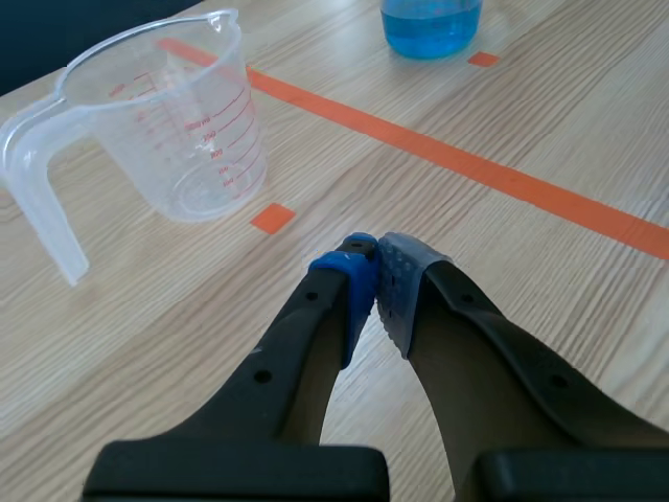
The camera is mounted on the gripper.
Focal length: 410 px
- Which one's nearer, the point at x=420, y=458 or the point at x=193, y=151?
A. the point at x=420, y=458 B. the point at x=193, y=151
- A
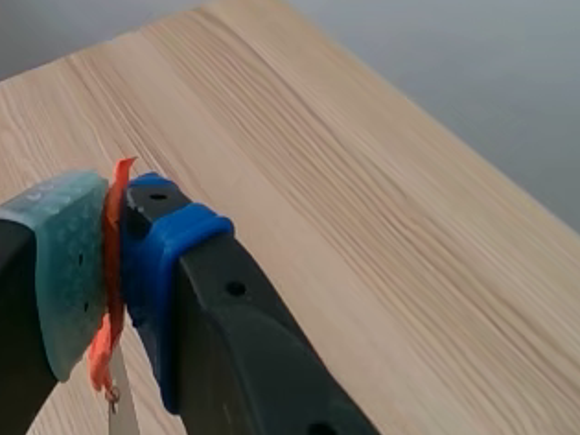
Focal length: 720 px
- Which one's nearer, the point at x=440, y=144 or the tag at pixel x=115, y=282?
A. the point at x=440, y=144 B. the tag at pixel x=115, y=282
- B
